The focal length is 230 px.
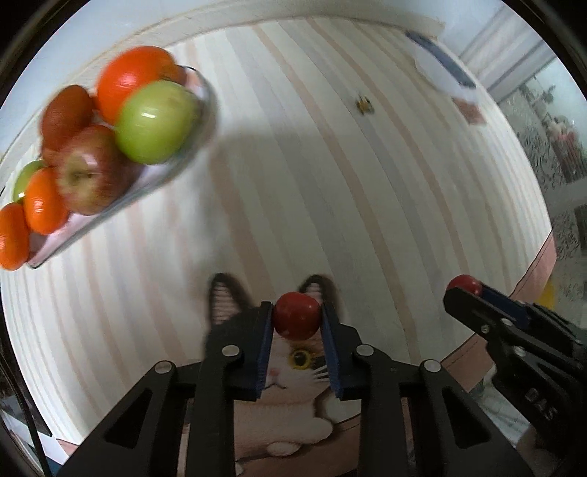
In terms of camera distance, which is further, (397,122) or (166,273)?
(397,122)

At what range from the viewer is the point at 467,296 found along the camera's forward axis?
120mm

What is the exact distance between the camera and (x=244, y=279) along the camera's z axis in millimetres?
164

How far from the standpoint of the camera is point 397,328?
17.3 centimetres

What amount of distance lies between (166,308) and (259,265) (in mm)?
84

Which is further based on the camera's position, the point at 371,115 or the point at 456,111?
the point at 456,111

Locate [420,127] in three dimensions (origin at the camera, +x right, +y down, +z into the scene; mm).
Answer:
(148, -144, 208)

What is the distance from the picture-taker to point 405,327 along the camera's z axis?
17.4cm

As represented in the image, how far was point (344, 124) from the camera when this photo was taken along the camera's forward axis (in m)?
0.193

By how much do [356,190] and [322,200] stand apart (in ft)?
0.108

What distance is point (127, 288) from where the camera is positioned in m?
0.150

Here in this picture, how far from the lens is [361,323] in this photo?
170 mm

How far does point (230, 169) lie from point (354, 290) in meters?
0.142

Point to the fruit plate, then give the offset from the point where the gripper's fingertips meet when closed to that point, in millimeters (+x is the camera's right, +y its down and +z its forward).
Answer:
(160, 171), offset (-112, -99, 24)

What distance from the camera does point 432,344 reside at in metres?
0.175

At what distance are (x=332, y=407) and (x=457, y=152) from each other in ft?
1.041

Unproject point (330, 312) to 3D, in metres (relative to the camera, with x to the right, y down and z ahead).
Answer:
(0.018, 0.032, 0.109)

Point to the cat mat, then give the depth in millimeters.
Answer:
(294, 389), 156 millimeters

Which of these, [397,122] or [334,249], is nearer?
[334,249]

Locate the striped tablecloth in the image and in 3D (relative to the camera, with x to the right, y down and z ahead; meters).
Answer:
[330, 176], at (0.030, -0.062, 0.183)
